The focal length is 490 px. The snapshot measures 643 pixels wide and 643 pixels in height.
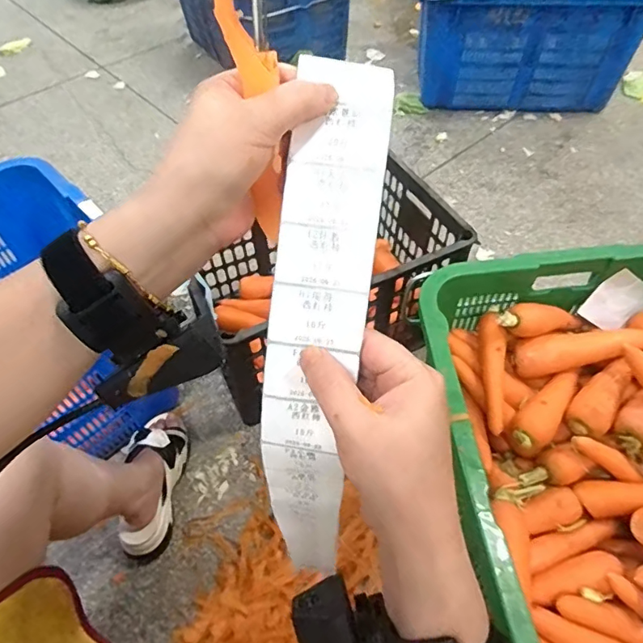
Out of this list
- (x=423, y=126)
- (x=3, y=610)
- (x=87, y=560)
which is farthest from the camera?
(x=423, y=126)

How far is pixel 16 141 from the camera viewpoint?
5.613 feet

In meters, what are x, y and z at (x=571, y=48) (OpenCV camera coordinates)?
(0.728, -0.797, 1.399)

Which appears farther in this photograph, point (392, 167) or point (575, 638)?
point (392, 167)

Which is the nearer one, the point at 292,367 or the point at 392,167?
the point at 292,367

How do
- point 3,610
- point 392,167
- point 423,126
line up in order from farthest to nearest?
point 423,126 → point 392,167 → point 3,610

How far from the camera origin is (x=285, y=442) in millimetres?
289

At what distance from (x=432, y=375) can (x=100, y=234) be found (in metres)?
0.180

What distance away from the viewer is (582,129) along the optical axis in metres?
1.536

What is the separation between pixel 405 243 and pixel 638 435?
59.2 cm

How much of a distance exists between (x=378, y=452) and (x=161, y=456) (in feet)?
2.292

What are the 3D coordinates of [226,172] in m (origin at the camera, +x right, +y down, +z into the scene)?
(-0.045, -0.070, 0.228)

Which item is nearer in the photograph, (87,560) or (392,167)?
(87,560)

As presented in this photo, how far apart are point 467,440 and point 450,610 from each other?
0.352 metres

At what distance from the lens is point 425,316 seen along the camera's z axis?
65.9cm

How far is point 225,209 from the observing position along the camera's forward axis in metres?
0.242

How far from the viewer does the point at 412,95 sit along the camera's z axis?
1.667 metres

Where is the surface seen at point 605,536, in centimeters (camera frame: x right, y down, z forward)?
(37.6, 28.4, 66.3)

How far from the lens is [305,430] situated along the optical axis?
28.3 cm

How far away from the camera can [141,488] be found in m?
0.756

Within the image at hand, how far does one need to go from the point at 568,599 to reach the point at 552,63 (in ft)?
4.777

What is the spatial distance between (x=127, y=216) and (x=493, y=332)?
2.005 ft

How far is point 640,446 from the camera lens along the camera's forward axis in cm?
64.5
